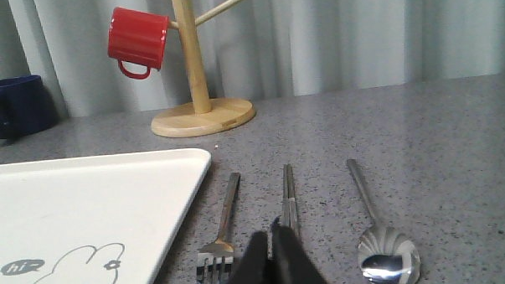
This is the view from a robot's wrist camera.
the tray seen at (93,198) left/right of gripper ... Left
the chopsticks seen at (289,191) lateral position vs fingertips ... 0.6 inches right
gripper tip distance to the fork seen at (224,227) ... 8.1 inches
approach-axis distance from the fingertips to the spoon seen at (387,260) ... 4.5 inches
the spoon seen at (387,260) offset left or right of the fingertips ... 2.8 inches right
